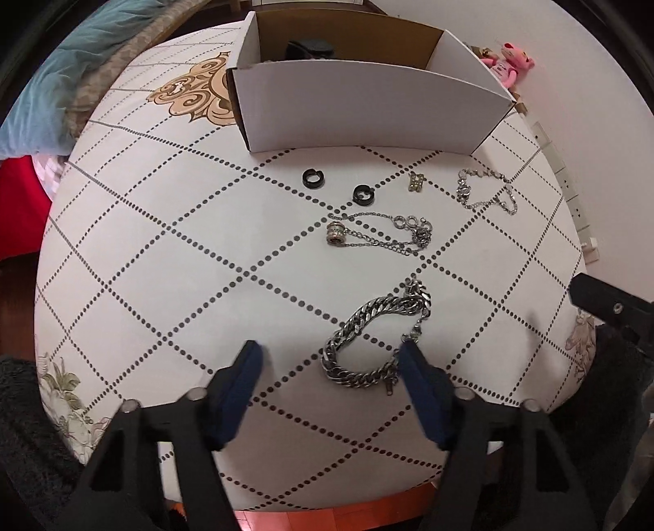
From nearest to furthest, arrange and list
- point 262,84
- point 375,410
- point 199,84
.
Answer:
point 262,84 < point 375,410 < point 199,84

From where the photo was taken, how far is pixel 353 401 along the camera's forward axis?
0.122m

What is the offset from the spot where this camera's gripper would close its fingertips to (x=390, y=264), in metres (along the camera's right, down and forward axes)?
(0.035, -0.042, 0.010)

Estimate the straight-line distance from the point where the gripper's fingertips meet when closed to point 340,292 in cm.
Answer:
2.8

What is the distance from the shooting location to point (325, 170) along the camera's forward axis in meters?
0.151

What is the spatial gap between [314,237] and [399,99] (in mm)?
98

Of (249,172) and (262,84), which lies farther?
(249,172)

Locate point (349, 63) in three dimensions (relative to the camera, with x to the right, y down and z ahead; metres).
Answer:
(0.010, -0.104, 0.088)

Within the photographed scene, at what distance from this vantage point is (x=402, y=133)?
14.7 cm

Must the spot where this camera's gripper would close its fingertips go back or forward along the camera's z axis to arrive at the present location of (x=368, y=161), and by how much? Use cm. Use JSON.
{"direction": "forward", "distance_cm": 2.6}

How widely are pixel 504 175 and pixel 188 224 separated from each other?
0.252 meters

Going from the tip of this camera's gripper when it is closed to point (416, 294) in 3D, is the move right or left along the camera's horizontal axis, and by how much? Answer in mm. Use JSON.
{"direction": "right", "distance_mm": 50}

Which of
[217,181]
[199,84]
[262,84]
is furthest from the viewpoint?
[199,84]

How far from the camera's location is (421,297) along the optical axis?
137 mm

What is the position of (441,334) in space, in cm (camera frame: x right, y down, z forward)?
(6.6, 3.3, 13.4)

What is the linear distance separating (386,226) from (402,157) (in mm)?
61

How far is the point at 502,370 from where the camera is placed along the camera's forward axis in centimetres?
13.3

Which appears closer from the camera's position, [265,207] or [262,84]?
[262,84]

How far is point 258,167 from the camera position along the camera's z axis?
0.147 m

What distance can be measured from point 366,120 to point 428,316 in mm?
125

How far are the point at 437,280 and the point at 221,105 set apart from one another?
21.4 cm

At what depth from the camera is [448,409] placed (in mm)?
69

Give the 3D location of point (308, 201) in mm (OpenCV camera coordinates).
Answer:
(-12, -46, 144)

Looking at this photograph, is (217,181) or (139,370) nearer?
(139,370)

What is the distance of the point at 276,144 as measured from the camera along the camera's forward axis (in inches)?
5.72

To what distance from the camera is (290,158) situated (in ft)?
0.494

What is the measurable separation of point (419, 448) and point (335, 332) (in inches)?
3.53
